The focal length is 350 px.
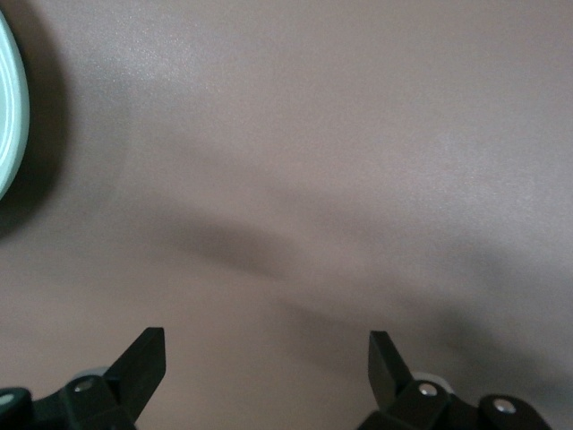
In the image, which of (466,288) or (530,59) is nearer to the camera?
(530,59)

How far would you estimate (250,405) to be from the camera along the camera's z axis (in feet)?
0.854

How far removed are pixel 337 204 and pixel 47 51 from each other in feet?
0.653

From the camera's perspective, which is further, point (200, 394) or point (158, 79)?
point (200, 394)

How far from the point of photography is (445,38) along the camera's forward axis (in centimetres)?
20.5

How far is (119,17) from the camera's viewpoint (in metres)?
0.203

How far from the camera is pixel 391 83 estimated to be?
21.1 cm

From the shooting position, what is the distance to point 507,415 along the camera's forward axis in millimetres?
92

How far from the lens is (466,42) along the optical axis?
20.6 centimetres

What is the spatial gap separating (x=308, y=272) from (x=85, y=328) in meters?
0.165

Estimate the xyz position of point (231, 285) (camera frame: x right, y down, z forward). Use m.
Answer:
(-0.040, 0.046, 0.239)

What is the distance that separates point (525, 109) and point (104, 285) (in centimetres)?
30.0

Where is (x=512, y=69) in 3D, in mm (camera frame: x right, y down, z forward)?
(136, -91, 209)

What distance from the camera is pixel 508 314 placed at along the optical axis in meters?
0.245

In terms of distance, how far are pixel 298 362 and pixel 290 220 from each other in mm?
106

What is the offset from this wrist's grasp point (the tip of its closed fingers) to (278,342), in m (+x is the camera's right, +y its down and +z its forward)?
(0.003, 0.027, 0.085)

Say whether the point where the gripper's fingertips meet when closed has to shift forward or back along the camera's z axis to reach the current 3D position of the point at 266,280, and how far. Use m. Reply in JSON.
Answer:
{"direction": "forward", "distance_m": 0.074}

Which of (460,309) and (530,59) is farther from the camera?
(460,309)

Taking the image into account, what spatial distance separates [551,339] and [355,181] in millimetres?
187

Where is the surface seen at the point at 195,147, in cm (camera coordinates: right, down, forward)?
(-5.9, -4.5, 21.9)

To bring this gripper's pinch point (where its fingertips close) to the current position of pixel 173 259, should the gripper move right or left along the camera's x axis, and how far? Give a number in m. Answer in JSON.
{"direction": "left", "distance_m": 0.068}

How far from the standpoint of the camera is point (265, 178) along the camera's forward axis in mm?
223

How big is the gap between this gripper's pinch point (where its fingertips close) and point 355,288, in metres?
0.095

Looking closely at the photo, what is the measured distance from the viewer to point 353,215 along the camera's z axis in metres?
0.229

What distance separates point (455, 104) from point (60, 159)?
25.1 cm
